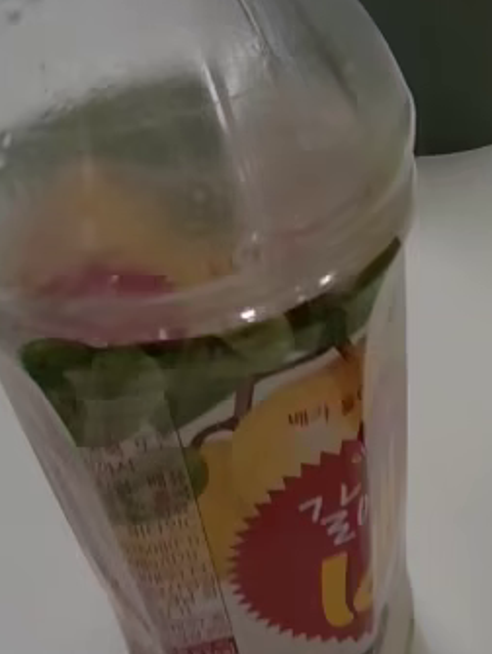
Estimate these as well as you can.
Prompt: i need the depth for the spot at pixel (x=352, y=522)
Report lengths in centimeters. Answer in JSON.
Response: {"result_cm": 12.0}

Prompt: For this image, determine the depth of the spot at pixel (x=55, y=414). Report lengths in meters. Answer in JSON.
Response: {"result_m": 0.098}

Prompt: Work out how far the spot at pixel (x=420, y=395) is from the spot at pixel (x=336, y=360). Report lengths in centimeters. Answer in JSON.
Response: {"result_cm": 16.9}

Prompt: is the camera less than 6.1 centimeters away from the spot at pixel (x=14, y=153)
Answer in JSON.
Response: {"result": false}

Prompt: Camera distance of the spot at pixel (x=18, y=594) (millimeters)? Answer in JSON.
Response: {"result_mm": 217}

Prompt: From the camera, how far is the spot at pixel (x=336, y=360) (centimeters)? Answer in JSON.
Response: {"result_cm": 9.7}

